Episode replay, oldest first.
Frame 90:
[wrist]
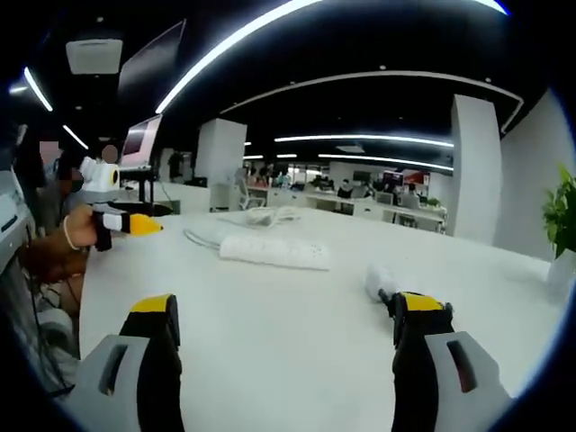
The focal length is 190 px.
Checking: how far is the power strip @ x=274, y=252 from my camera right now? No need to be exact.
Roughly 34 cm from the viewpoint.

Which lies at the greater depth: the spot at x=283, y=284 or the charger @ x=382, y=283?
The spot at x=283, y=284 sits farther back.

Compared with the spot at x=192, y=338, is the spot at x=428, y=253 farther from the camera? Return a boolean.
true

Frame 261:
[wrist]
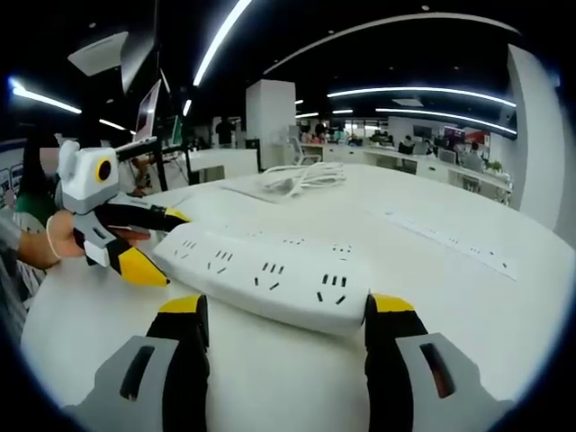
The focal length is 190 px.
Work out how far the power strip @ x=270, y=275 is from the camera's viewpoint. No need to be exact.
About 13 cm from the camera.

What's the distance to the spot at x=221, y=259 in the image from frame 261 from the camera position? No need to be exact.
Roughly 15 cm.

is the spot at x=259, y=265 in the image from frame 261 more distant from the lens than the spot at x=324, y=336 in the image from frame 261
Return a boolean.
true

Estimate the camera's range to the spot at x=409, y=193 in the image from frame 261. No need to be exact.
I'd say 43 cm.

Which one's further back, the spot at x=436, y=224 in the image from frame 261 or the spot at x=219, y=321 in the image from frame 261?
I think the spot at x=436, y=224 in the image from frame 261.

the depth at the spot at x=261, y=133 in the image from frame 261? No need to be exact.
Somewhere near 416 cm.

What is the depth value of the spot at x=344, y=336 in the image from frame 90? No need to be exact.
I'd say 16 cm.

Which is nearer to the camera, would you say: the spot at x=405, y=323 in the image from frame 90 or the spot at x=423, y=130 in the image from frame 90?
That's the spot at x=405, y=323 in the image from frame 90.

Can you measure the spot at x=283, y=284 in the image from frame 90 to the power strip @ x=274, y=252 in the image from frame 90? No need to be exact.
It comes to 8 cm.

